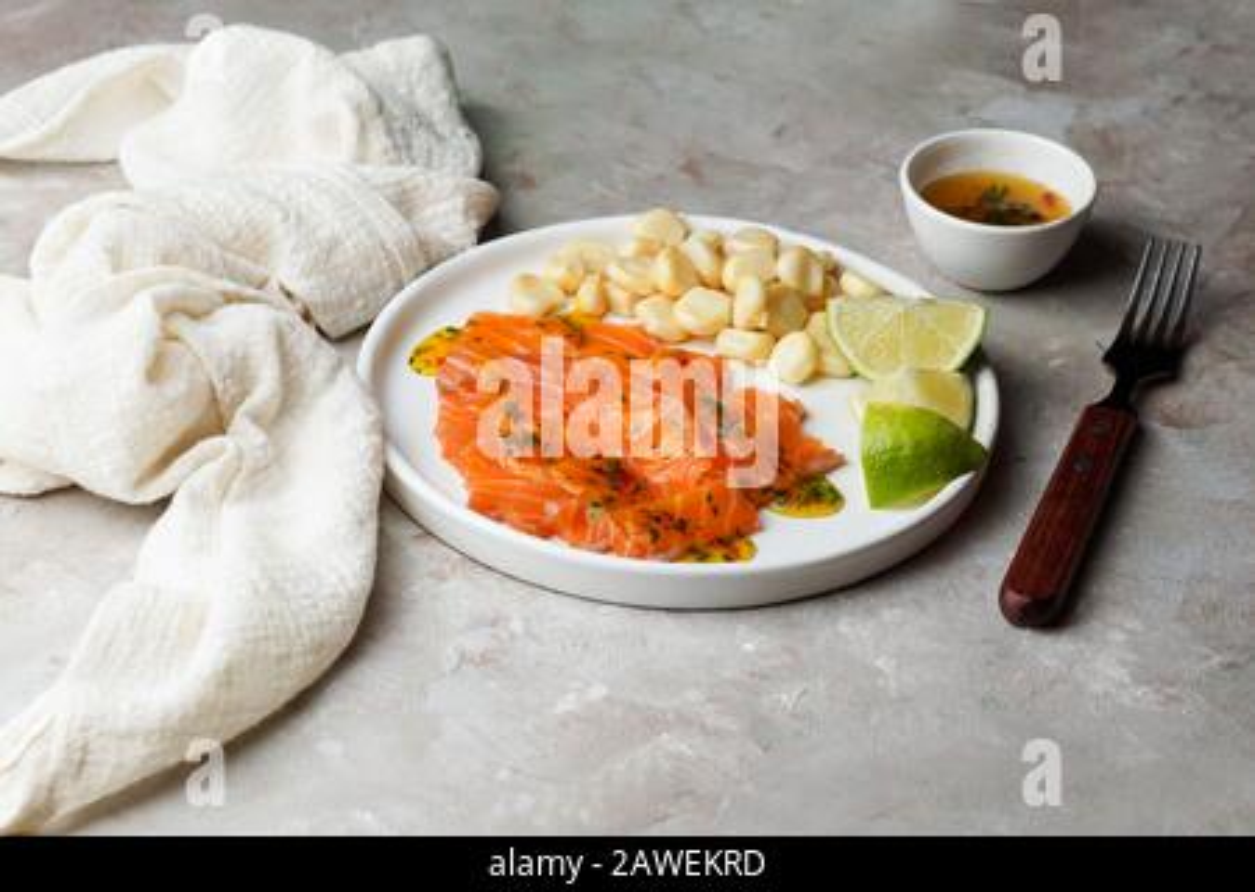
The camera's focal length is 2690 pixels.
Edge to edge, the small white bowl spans 3.1 in.
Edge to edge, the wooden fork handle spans 0.9 in.
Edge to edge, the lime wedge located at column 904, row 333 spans 1.1 in.
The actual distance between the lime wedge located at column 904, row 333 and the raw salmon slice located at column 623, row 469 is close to 5.6 in.
